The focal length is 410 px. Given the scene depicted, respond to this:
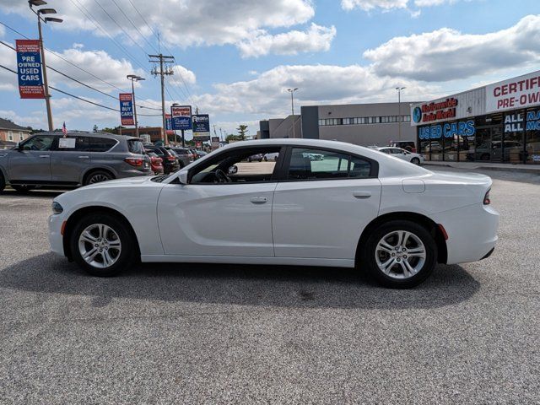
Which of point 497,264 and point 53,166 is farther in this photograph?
point 53,166

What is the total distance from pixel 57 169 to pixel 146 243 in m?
7.90

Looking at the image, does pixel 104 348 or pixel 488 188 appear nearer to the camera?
pixel 104 348

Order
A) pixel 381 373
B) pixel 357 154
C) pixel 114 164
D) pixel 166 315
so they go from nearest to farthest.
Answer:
pixel 381 373 → pixel 166 315 → pixel 357 154 → pixel 114 164

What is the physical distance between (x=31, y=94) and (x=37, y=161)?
7591mm

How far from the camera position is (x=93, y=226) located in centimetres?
452

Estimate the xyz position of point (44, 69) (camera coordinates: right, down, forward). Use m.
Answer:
(-9.97, -5.87, 18.02)

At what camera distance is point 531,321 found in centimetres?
334

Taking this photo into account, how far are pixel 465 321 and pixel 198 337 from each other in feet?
7.14

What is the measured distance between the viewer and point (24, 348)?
9.86 feet

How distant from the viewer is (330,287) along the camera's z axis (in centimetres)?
420

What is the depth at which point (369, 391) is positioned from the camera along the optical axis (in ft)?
8.08

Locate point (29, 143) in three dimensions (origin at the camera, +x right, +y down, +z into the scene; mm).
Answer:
(-6576, -1606, 11172)

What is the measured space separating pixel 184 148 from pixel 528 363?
91.5 ft

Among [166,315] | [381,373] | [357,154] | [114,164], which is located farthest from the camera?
[114,164]

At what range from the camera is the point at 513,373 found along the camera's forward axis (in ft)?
8.59

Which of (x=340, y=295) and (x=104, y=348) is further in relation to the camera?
(x=340, y=295)

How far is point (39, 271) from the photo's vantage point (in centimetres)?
479

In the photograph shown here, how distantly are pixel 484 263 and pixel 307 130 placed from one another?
222 ft

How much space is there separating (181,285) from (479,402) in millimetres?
2912

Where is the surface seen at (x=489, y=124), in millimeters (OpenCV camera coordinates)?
(13525, -4803, 25094)

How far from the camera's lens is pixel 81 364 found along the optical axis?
2791 millimetres

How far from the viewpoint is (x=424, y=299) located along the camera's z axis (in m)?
3.86
